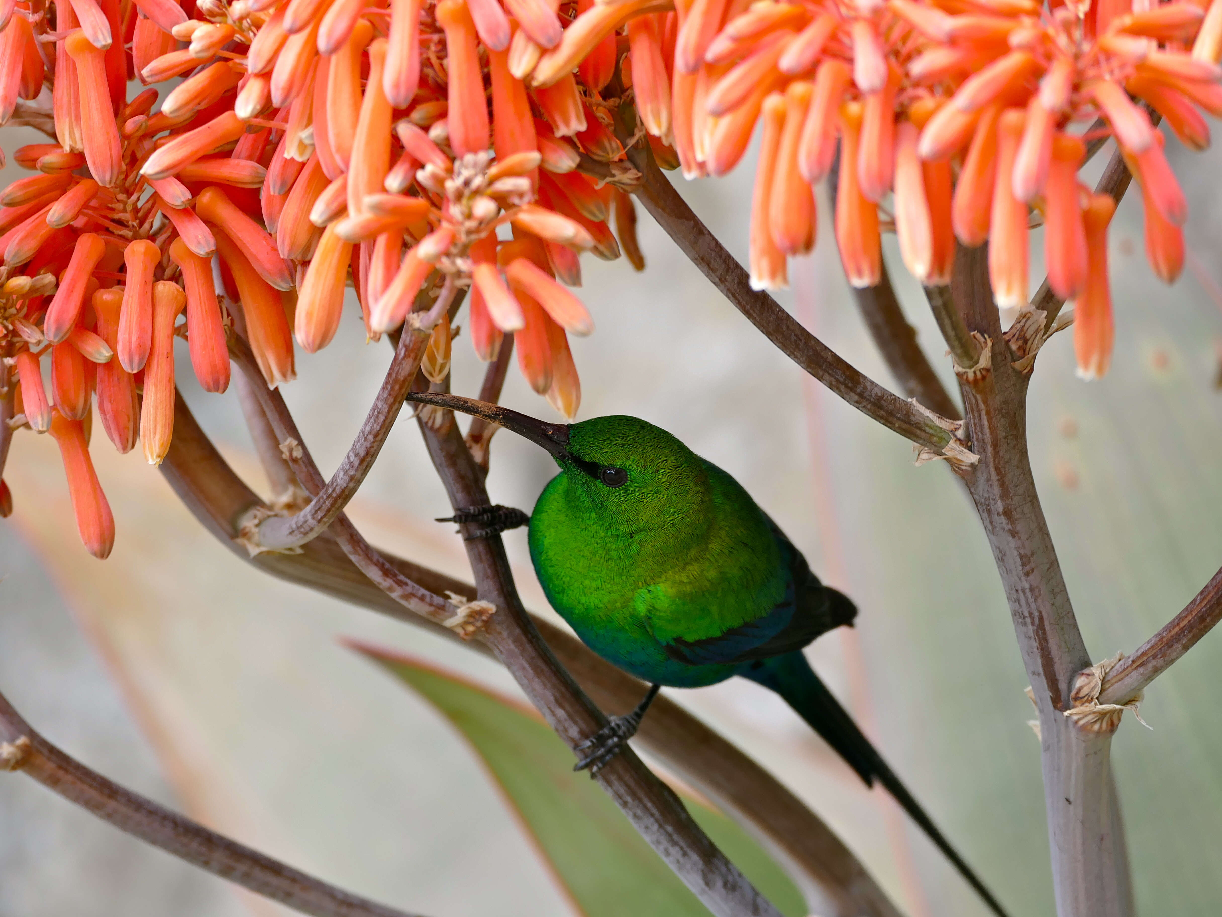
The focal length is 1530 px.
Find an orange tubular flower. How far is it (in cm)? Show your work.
Location: (1008, 219)
Edge pixels: (1008, 109), (1008, 307)
Apparent size = 307 - 109 = 198 px
Actual size ≈ 3.3 cm
Distance from the camera = focal length · actual size / apparent size = 1530 · 3.3 / 198 = 25.5 cm
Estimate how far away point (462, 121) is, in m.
0.272
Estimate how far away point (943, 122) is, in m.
0.252
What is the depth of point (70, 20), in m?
0.303
